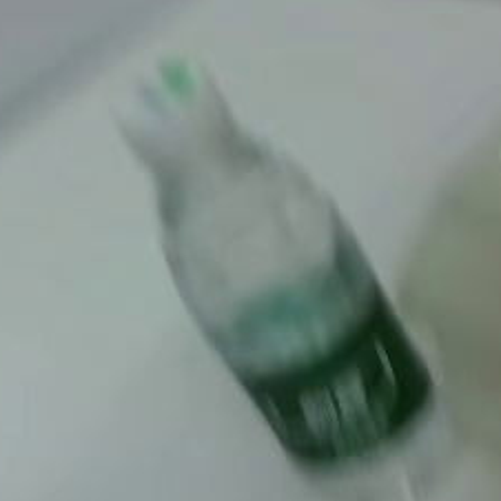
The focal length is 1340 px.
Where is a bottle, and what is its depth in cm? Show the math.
Position in the image: (311, 324)
Edges: (205, 335), (358, 237)
Span in the image = sqrt((358 - 205)^2 + (335 - 237)^2) = 182 px
True span ≈ 5.9 cm
Depth = focal length * true span / span in the image = 1340 * 5.9 / 182 = 43.4 cm
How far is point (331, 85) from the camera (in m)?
0.752
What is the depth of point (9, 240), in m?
0.798
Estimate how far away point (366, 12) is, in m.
0.801
